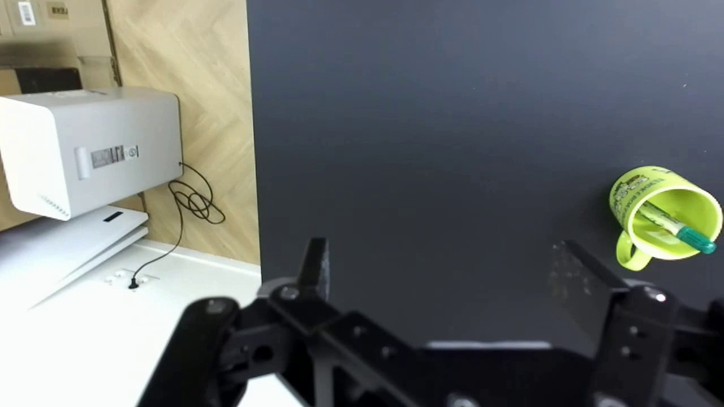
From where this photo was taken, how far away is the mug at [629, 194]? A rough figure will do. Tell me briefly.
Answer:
Close to 19 inches.
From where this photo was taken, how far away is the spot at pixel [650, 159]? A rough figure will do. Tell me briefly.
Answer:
Close to 21 inches.
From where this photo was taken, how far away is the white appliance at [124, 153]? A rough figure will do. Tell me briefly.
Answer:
Close to 53 inches.
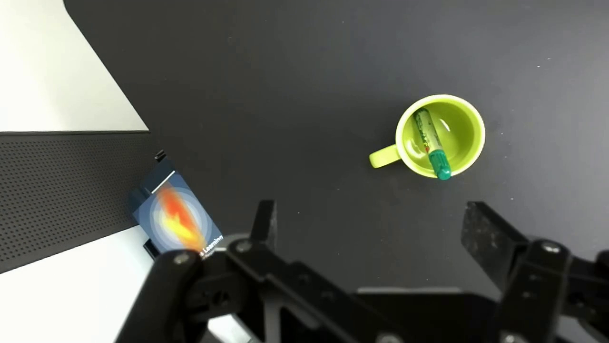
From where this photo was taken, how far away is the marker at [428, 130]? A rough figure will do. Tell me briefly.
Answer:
Close to 16 inches.
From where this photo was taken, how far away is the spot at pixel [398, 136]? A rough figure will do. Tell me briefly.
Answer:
Close to 15 inches.
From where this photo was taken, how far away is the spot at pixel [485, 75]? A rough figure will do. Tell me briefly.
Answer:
Close to 17 inches.
